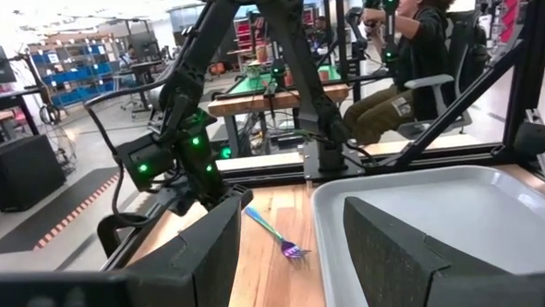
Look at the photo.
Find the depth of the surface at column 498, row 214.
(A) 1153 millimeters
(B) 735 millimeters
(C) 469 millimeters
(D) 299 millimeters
(C)
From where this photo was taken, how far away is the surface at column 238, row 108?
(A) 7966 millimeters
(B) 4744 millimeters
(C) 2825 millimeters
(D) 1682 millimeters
(D)
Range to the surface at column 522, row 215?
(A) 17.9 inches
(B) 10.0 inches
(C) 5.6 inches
(A)
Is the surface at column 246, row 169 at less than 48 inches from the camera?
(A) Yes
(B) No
(A)
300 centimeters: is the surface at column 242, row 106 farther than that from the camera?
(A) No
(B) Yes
(A)
